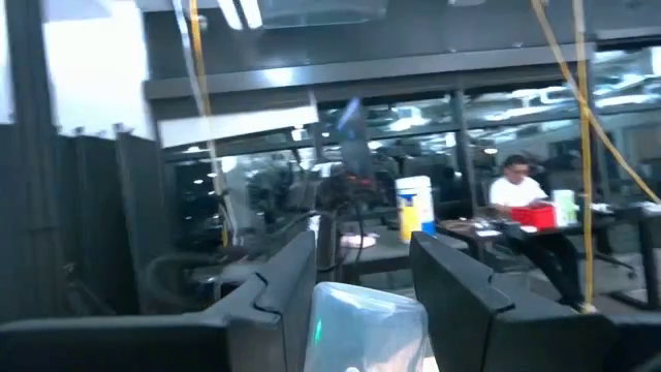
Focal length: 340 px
What is the depth value of the spot at (108, 246)?
In this image, the depth of the spot at (108, 246) is roughly 2.26m.
How far is the pale pill bottle near (367, 326) from the spot at (562, 14)?
As the crow flies, the pale pill bottle near (367, 326) to the spot at (562, 14) is 4.89m.
I need to know: is the pale pill bottle near (367, 326) nearer the camera than the spot at (556, 43) is? Reply YES or NO.
YES
The spot at (153, 63) — depth?
The depth at the spot at (153, 63) is 3.20m.
Can you tell how far the spot at (220, 185) is from the camera?
The spot at (220, 185) is at a depth of 3.44m.
When you look at this picture and think about how far things are from the camera, which would you say is nearer, the spot at (97, 91) or the spot at (562, 14)?
The nearer to the camera, of the spot at (97, 91) and the spot at (562, 14), is the spot at (97, 91).
